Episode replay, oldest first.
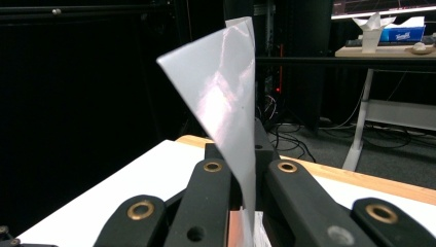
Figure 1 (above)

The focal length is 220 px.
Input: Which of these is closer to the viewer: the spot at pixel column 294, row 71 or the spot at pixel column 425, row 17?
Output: Pretty sure it's the spot at pixel column 425, row 17.
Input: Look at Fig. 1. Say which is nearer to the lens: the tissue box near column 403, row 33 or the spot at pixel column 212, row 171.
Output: The spot at pixel column 212, row 171.
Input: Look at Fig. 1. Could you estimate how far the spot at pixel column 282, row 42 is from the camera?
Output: 187.4 cm or so.
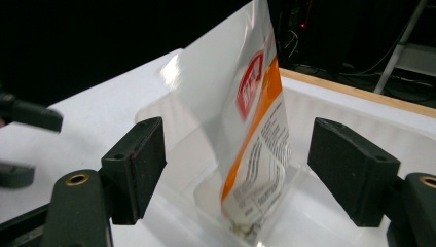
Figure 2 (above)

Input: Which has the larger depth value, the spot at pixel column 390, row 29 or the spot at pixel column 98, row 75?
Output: That's the spot at pixel column 390, row 29.
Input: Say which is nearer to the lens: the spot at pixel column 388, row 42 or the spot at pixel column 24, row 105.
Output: The closer one is the spot at pixel column 24, row 105.
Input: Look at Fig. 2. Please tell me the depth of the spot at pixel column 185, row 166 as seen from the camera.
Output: 22.7 cm from the camera.
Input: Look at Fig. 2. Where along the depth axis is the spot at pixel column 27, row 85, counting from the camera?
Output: The depth is 85.9 cm.
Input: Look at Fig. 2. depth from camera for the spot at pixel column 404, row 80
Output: About 167.7 cm from the camera.
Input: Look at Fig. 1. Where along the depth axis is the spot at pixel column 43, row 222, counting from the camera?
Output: Looks like 40.4 cm.
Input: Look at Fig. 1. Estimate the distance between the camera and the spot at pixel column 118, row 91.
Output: Roughly 119.3 cm from the viewpoint.
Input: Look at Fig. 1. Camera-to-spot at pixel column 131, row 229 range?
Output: Close to 5.0 cm.
